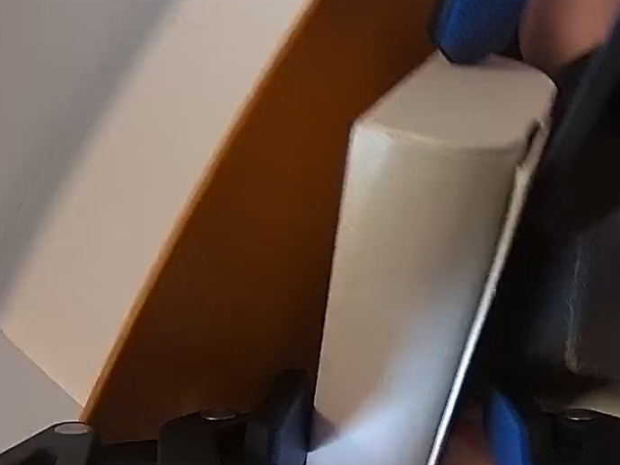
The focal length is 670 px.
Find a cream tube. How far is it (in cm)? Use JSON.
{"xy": [404, 213], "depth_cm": 10.8}
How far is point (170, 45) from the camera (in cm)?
30.9
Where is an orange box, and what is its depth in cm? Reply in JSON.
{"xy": [260, 132], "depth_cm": 13.2}
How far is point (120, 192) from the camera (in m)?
0.287
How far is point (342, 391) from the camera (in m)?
0.125
